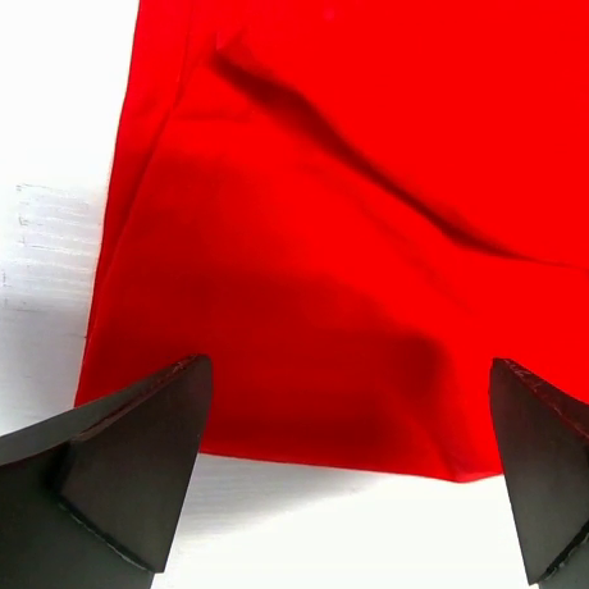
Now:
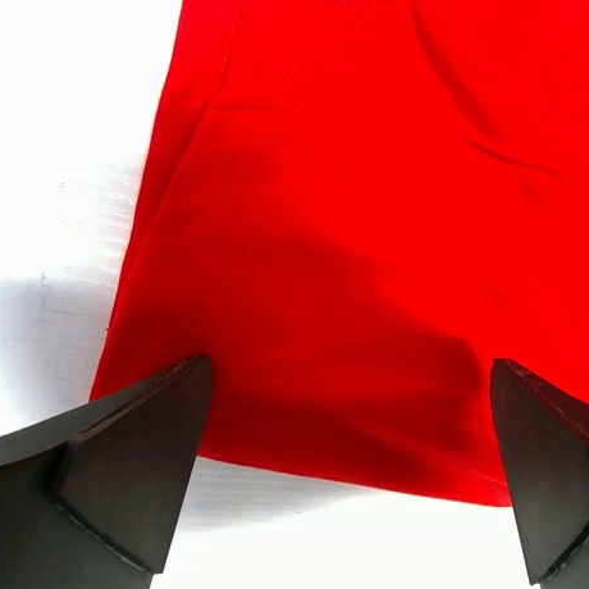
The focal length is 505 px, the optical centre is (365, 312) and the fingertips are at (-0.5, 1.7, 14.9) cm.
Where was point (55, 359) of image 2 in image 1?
[23, 357]
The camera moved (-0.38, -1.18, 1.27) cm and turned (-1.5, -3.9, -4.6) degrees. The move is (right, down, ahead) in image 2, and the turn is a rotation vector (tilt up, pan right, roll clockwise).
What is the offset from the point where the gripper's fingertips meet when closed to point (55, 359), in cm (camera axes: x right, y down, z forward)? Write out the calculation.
In image 1: (23, 357)
Lens distortion: small
Without the rotation = (23, 357) rotated by (1.5, 3.9, 4.6) degrees = (70, 317)
Parallax in y = 317 − 359 = -42 px
Pixels from centre = 317 − 312 = 5 px
Depth = (focal length × move down − pixels from centre × move ahead) ÷ parallax = (505 × (-1.18) − 5 × 1.27) ÷ (-42) = (-595.9 − 6.35) ÷ (-42) = -602.25 ÷ (-42) = 14.3 cm
Right of the camera = (x − centre x) × depth ÷ focal length = (55 − 365) × 14.3 ÷ 505 = -8.8 cm
Down from the camera = (y − centre y) × depth ÷ focal length = (359 − 312) × 14.3 ÷ 505 = 1.3 cm
From the fingertips = (right, down, depth) − fingertips = (-8.8, 1.3, 14.3) − (-0.5, 1.7, 14.9) = (-8.3, -0.4, -0.6) cm
Between the fingers? no
